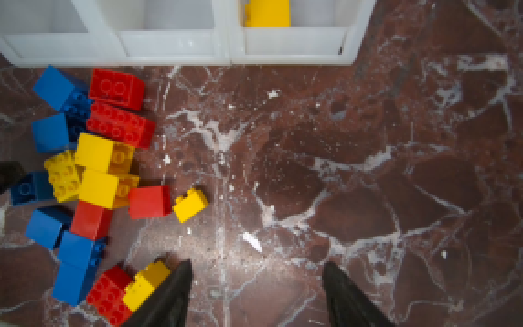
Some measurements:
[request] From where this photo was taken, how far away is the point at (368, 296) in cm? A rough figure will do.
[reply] That's 20 cm.
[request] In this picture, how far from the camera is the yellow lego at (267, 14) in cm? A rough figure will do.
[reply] About 18 cm from the camera.
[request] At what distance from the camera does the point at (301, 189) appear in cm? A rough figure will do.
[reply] Roughly 21 cm from the viewpoint.
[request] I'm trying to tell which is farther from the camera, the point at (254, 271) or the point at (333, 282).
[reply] That would be the point at (254, 271).
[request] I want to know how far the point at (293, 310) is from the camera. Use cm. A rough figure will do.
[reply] It's 20 cm away.
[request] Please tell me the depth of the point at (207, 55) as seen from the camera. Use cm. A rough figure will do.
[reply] Estimated at 18 cm.
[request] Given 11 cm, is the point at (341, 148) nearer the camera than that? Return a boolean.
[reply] false
